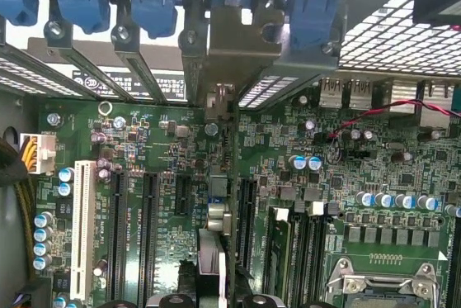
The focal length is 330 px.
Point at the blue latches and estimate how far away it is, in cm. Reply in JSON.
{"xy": [152, 2], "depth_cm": 8.4}
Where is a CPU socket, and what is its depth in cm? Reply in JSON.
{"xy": [382, 290], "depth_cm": 21.4}
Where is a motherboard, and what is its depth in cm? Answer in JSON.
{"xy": [164, 150], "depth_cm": 20.8}
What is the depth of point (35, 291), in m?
0.194
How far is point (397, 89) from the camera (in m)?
0.178
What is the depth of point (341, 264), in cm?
21.3
